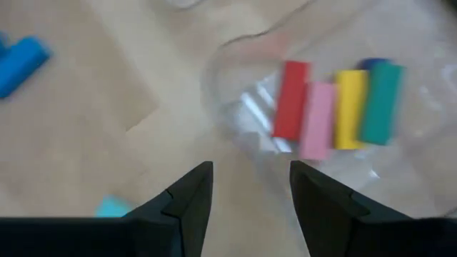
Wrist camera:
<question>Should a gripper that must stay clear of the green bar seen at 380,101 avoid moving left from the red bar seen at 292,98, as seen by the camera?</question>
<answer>no</answer>
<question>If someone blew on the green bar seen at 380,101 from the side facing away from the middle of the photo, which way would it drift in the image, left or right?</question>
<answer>left</answer>
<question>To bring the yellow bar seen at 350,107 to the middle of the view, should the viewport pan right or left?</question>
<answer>right</answer>
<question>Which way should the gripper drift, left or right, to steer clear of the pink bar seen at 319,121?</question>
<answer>left</answer>
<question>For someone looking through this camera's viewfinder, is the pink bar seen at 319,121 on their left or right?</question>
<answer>right</answer>
